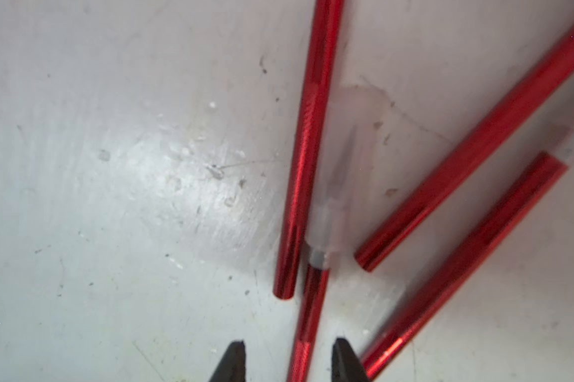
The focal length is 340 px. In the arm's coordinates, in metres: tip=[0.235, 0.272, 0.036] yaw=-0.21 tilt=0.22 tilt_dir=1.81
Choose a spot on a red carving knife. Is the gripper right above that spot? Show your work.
Red carving knife: at (303, 362)
Spot straight below the gripper: (299, 302)
Offset right in the image ≈ 0.001 m
Offset up in the image ≈ -0.025 m
Image right, in the arm's axes = (cos(yaw), sin(yaw)) = (cos(-0.21), sin(-0.21)) = (0.978, -0.208)
Image up, in the arm's axes = (-sin(yaw), cos(yaw)) = (0.208, 0.978)
Move = offset right · image right + offset up · image up = 0.001 · (0.978, -0.208) + (-0.025) · (0.208, 0.978) = (-0.004, -0.025) m
Goal = tip + move = (0.235, 0.272) + (-0.004, -0.025) = (0.231, 0.247) m
Distance to move = √((-0.004)² + (-0.025)²) = 0.025 m
Lined up (within 0.02 m)? 0.025 ≥ 0.02, so no
